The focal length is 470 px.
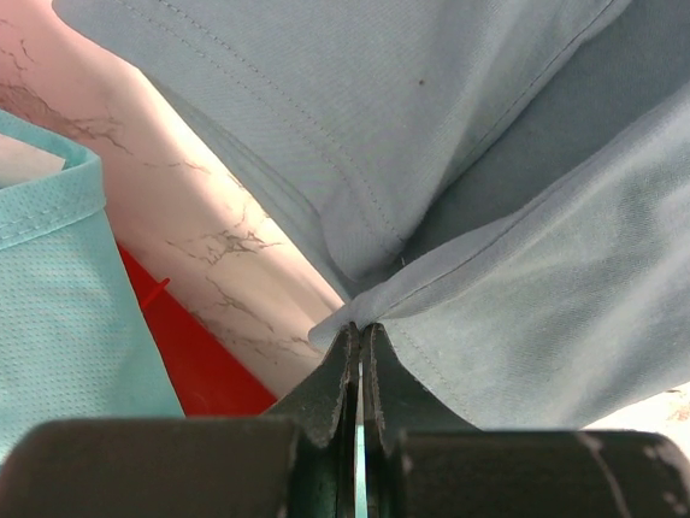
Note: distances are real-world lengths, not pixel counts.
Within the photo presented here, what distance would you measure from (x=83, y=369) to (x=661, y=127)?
0.176 metres

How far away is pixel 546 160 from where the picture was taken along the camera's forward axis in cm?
14.8

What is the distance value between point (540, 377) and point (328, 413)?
0.130 metres

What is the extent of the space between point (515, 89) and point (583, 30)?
0.075 feet

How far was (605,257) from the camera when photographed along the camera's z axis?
15.2cm

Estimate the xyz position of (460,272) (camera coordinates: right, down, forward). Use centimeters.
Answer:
(3.7, 0.5, 15.1)

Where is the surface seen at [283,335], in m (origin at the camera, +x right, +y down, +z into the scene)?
(-0.028, 0.035, 0.214)

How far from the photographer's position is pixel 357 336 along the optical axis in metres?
0.128

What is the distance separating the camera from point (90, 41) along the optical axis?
0.545ft

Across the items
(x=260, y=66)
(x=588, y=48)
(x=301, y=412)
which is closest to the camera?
(x=301, y=412)

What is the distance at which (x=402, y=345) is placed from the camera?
17.4 centimetres

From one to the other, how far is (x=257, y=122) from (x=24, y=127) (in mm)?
71

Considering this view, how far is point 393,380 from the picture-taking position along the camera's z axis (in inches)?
3.71

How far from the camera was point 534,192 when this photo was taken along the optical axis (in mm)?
153

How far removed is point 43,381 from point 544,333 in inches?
6.29

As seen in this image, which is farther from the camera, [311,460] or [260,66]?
[260,66]

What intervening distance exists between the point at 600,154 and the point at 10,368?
175 mm

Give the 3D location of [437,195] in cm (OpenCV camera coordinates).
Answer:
(3.2, -2.2, 16.2)

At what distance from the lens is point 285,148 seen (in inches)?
6.45

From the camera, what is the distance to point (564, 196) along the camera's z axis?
143mm

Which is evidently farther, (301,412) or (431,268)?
(431,268)

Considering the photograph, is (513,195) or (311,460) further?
(513,195)

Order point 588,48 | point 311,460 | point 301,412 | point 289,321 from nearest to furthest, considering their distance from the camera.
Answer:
1. point 311,460
2. point 301,412
3. point 588,48
4. point 289,321
